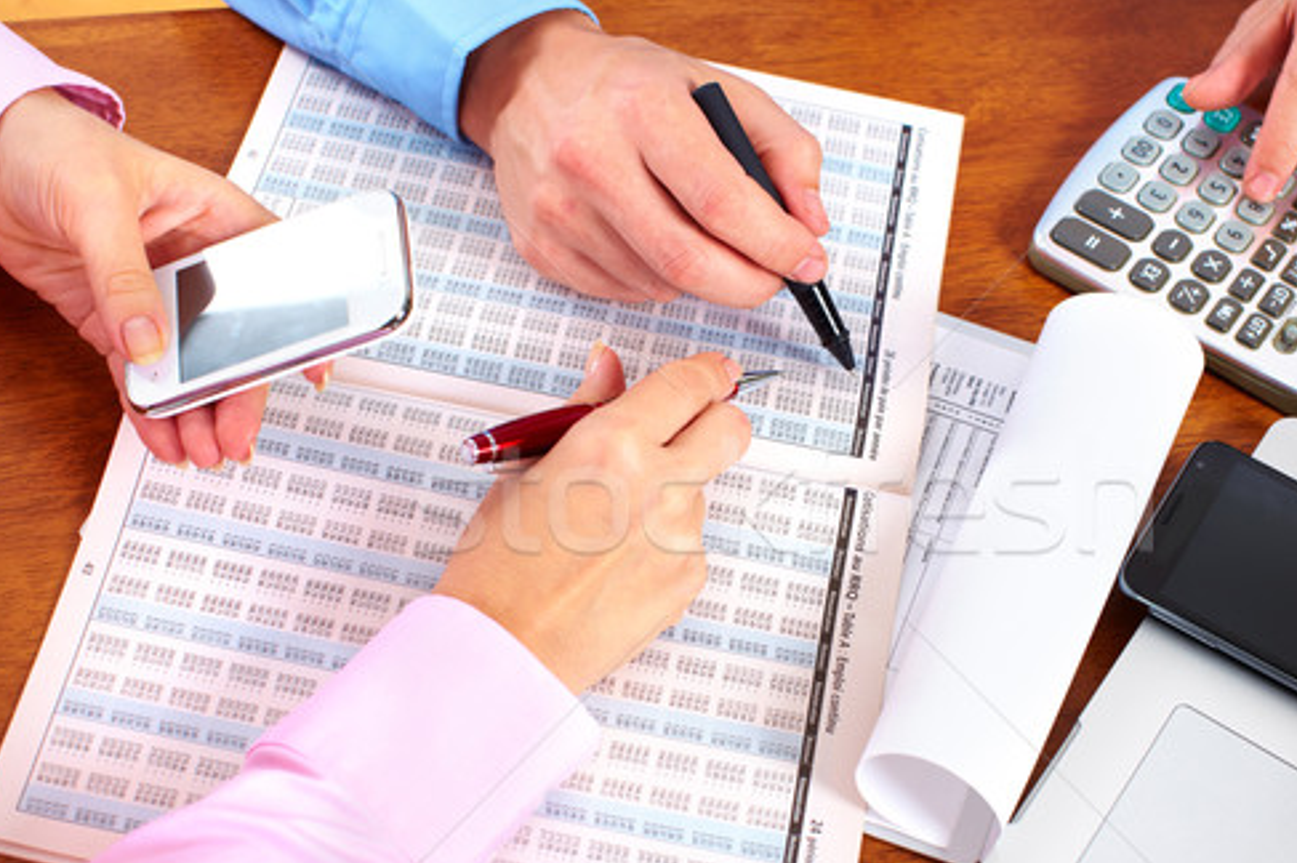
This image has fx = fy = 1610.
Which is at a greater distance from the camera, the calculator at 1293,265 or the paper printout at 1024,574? The calculator
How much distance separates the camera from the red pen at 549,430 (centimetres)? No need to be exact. 53 centimetres
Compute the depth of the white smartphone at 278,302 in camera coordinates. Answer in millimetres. 521 millimetres
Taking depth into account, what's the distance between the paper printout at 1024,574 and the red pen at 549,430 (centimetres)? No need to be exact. 16 centimetres
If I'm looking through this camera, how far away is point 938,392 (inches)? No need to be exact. 23 inches
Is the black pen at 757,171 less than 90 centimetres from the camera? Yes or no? Yes
